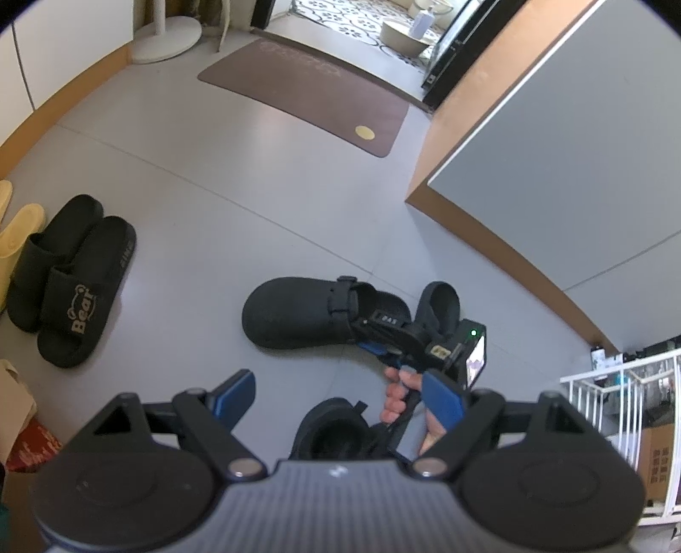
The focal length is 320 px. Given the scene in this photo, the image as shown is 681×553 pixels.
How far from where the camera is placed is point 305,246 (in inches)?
23.36

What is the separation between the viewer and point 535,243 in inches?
24.95

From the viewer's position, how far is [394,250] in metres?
0.661

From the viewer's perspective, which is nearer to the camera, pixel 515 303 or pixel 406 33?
pixel 515 303

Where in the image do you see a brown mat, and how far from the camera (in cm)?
[307, 89], 76.0 cm

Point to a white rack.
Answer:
(617,426)

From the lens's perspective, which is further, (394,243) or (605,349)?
(605,349)

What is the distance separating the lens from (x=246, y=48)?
2.489ft

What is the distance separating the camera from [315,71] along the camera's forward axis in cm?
80.8

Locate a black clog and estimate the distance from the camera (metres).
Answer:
(298, 315), 0.449 metres

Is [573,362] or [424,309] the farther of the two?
[573,362]

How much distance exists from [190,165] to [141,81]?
1.345 feet

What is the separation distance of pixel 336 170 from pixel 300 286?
0.353 metres

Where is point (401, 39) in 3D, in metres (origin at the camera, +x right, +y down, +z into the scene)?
(0.282, -1.183, 1.051)

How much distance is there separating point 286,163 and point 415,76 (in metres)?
0.795

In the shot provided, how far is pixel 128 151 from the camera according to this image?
1.723 feet

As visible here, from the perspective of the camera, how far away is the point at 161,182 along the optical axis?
1.745 ft

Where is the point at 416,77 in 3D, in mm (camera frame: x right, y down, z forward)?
(304, -870, 989)

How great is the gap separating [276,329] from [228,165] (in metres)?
0.384

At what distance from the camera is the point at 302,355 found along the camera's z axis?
1.712 ft
